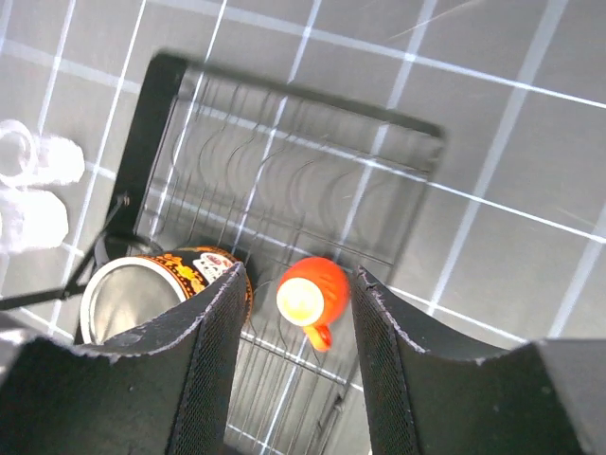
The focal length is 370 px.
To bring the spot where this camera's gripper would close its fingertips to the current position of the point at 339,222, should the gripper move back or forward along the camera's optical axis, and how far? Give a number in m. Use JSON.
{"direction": "forward", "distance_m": 0.227}

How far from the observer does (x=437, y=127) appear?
13.74 inches

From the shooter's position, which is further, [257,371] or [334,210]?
[257,371]

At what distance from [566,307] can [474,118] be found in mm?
188

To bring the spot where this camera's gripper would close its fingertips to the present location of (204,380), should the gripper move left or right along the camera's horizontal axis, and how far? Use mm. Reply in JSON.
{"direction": "left", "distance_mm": 21}

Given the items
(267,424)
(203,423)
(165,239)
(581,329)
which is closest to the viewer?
(203,423)

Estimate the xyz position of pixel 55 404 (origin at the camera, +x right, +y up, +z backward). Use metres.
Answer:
(-0.027, -0.019, -0.040)

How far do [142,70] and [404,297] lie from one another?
391 mm

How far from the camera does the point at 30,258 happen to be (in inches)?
19.20

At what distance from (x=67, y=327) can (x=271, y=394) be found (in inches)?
11.22

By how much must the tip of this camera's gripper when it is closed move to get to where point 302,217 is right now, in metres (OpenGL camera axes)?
(0.001, 0.028, -0.237)

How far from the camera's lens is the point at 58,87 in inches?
18.41

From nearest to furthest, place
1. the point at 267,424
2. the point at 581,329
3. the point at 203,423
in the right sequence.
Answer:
the point at 203,423
the point at 581,329
the point at 267,424

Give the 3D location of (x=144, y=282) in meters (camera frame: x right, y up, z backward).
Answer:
(-0.122, -0.042, -0.282)

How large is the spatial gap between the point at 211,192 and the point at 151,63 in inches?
5.51

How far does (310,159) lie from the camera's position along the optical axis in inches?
15.07

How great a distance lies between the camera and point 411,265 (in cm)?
35.9

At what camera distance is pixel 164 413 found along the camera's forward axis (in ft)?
0.21

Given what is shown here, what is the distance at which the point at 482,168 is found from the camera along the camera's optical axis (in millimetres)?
340

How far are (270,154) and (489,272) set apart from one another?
245 mm

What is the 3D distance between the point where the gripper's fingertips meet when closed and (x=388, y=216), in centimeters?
23.2

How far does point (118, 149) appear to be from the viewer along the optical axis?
0.45m

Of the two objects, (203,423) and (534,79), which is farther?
(534,79)

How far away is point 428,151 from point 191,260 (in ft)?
0.78

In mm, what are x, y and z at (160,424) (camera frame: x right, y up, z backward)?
(-25, -35, -65)

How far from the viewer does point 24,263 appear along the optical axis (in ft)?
1.61

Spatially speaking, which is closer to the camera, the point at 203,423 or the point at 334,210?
the point at 203,423
